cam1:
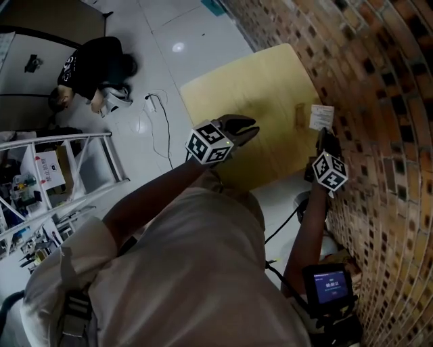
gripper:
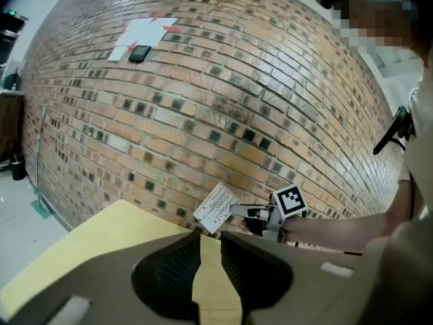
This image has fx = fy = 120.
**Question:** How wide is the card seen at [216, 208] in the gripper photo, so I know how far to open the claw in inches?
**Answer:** 3.5

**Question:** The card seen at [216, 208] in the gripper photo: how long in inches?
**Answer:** 5.5

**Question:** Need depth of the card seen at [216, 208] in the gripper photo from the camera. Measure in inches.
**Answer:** 13.7

